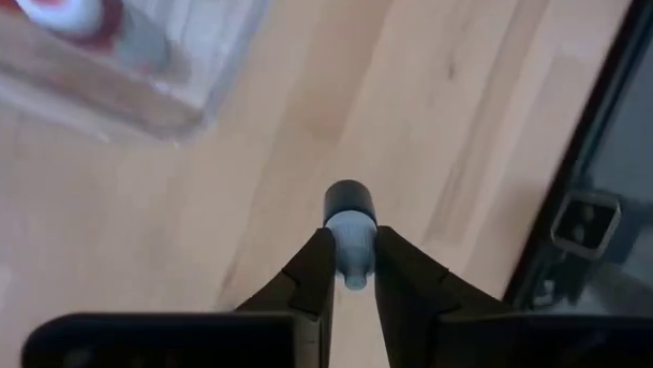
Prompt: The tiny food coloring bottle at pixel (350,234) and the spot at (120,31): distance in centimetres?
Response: 15.7 cm

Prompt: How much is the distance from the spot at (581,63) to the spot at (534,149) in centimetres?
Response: 7.7 cm

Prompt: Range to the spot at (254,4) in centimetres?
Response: 24.0 cm

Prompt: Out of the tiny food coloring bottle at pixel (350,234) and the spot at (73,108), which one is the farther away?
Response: the spot at (73,108)

